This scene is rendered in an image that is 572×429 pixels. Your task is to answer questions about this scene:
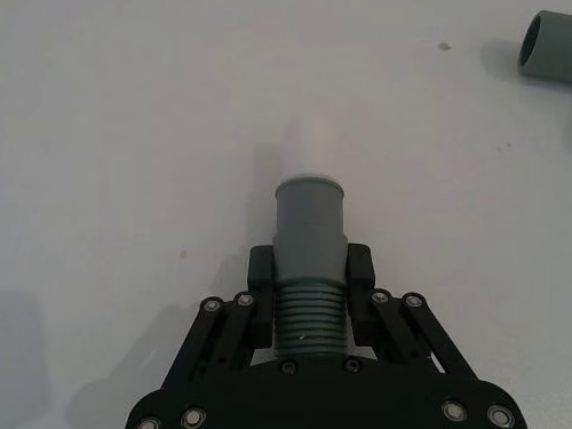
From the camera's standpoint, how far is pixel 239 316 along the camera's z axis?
13.9cm

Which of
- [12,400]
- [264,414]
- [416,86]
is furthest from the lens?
[416,86]

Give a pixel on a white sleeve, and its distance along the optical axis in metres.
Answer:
[309, 148], 0.165 metres

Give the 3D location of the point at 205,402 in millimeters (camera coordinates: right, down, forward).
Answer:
(-18, 42, 101)

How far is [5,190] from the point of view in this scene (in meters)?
0.174

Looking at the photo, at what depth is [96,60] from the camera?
0.684ft

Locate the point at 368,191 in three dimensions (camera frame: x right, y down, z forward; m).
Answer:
(0.034, -0.009, 0.182)

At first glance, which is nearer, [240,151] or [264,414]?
[264,414]

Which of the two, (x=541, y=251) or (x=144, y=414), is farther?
(x=541, y=251)

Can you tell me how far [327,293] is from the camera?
148 millimetres

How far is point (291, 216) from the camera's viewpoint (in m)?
0.157

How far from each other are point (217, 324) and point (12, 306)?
75mm

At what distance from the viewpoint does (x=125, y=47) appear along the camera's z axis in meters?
0.213

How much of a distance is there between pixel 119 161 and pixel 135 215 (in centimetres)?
2.6

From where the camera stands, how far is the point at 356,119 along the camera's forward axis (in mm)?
200

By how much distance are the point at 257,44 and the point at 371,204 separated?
0.100 metres

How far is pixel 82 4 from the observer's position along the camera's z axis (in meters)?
0.226

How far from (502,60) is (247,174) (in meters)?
0.149
